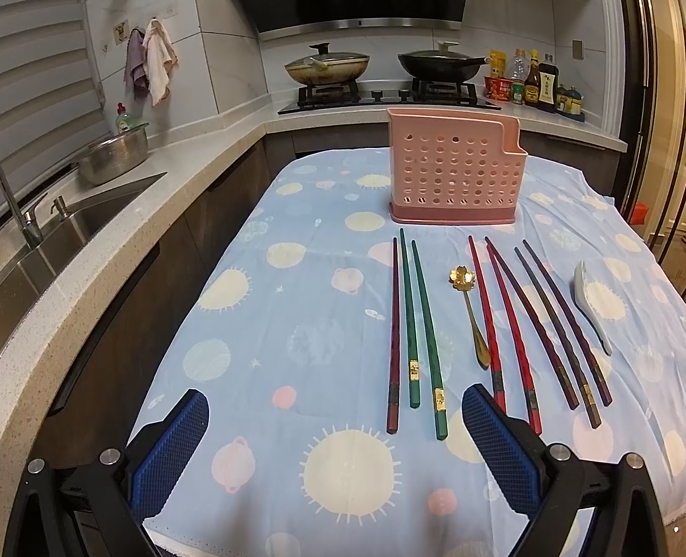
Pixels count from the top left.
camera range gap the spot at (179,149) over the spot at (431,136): 0.44 meters
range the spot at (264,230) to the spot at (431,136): 0.25 meters
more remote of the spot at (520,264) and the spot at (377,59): the spot at (377,59)
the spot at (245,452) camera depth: 0.19 meters
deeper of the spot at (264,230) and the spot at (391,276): the spot at (264,230)
